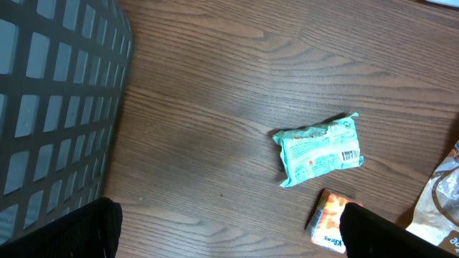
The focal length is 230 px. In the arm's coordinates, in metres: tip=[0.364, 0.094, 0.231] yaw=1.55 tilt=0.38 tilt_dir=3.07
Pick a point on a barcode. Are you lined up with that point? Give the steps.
Barcode: pixel (349, 155)
Spot straight below the gripper: (226, 139)
Gap right in the image ≈ 0.169 m
Gap up in the image ≈ -0.016 m
Image right, in the arm's axes = (cos(yaw), sin(yaw)) = (cos(1.55), sin(1.55)) = (0.021, 1.000)
Image up, in the arm's axes = (-sin(yaw), cos(yaw)) = (-1.000, 0.021)
Move = gap right × image right + gap up × image up = 0.169 × (0.021, 1.000) + (-0.016) × (-1.000, 0.021) = (0.020, 0.169) m
Target = tip + move = (0.364, 0.094) + (0.020, 0.169) = (0.384, 0.263) m
Distance to move = √(0.020² + 0.169²) = 0.170 m
Lined up (within 0.02 m)? 0.170 ≥ 0.02, so no
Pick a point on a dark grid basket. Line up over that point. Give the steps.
Dark grid basket: pixel (67, 44)
Spot straight below the gripper: (226, 139)
Gap right in the image ≈ -0.111 m
Gap up in the image ≈ 0.087 m
Image right, in the arm's axes = (cos(yaw), sin(yaw)) = (cos(1.55), sin(1.55)) = (0.021, 1.000)
Image up, in the arm's axes = (-sin(yaw), cos(yaw)) = (-1.000, 0.021)
Move = gap right × image right + gap up × image up = -0.111 × (0.021, 1.000) + 0.087 × (-1.000, 0.021) = (-0.089, -0.109) m
Target = tip + move = (0.364, 0.094) + (-0.089, -0.109) = (0.275, -0.015) m
Distance to move = √((-0.089)² + (-0.109)²) = 0.141 m
Lined up before moving (within 0.02 m)? 0.141 ≥ 0.02, so no
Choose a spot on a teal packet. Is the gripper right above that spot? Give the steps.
Teal packet: pixel (320, 147)
Spot straight below the gripper: (226, 139)
Gap right in the image ≈ 0.127 m
Gap up in the image ≈ -0.006 m
Image right, in the arm's axes = (cos(yaw), sin(yaw)) = (cos(1.55), sin(1.55)) = (0.021, 1.000)
Image up, in the arm's axes = (-sin(yaw), cos(yaw)) = (-1.000, 0.021)
Move = gap right × image right + gap up × image up = 0.127 × (0.021, 1.000) + (-0.006) × (-1.000, 0.021) = (0.009, 0.127) m
Target = tip + move = (0.364, 0.094) + (0.009, 0.127) = (0.373, 0.221) m
Distance to move = √(0.009² + 0.127²) = 0.127 m
Lined up (within 0.02 m)? 0.127 ≥ 0.02, so no
